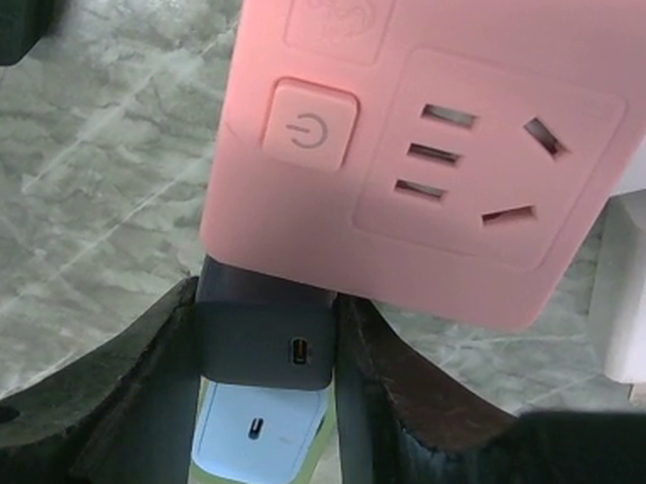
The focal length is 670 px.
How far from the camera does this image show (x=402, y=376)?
9.1cm

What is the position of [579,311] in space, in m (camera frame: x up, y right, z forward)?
(-0.023, 0.086, 0.227)

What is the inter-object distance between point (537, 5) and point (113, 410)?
0.241ft

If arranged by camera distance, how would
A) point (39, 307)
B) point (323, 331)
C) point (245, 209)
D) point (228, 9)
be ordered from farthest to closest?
point (39, 307), point (228, 9), point (323, 331), point (245, 209)

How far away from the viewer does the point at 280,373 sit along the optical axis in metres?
0.135

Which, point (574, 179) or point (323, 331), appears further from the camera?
point (323, 331)

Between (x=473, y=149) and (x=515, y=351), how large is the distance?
0.158 meters

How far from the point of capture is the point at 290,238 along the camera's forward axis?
0.350 ft

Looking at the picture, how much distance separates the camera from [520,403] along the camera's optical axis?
253 millimetres

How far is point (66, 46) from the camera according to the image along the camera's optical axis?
18.4 cm

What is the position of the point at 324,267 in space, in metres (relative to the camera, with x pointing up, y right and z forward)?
(-0.004, 0.000, 0.109)

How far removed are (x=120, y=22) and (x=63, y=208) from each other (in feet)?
0.226

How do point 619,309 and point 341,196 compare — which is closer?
point 341,196

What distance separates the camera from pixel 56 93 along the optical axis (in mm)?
193

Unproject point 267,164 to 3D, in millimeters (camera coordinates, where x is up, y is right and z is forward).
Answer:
(12, -8, 100)

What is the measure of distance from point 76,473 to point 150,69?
5.59 inches

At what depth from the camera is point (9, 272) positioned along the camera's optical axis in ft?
0.768

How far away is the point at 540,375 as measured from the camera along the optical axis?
0.801 ft

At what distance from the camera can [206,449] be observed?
0.165 meters

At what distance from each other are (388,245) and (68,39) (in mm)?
127

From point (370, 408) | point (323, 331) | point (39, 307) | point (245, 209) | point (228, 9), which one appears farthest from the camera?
point (39, 307)

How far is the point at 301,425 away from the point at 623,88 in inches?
4.11

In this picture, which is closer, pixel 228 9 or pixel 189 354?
pixel 189 354
